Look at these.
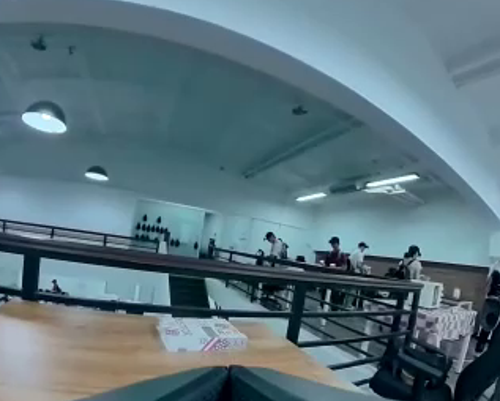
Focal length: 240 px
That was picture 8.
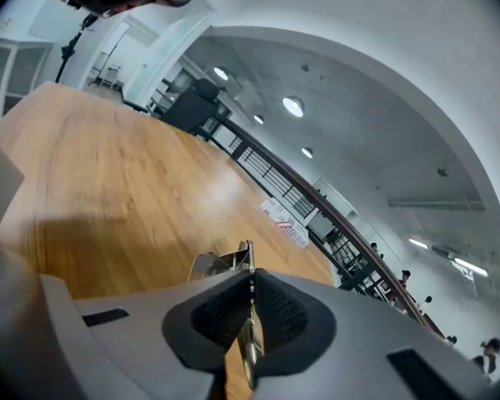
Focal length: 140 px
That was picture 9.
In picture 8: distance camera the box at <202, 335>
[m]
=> about 0.63 meters
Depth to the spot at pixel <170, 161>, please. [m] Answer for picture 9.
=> about 0.38 meters
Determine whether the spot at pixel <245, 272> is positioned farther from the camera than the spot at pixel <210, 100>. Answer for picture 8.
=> no
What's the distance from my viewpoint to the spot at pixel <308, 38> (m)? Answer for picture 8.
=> about 1.73 meters
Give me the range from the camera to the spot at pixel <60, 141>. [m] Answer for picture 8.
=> about 5.72 meters
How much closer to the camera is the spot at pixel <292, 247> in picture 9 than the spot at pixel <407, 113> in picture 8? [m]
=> 1.68 meters
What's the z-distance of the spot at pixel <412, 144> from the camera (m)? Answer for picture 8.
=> about 2.31 meters
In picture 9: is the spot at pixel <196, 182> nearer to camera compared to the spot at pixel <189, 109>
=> yes
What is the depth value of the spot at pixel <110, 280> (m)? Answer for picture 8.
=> about 5.51 meters
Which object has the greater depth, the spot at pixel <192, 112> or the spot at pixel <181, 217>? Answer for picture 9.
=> the spot at pixel <192, 112>
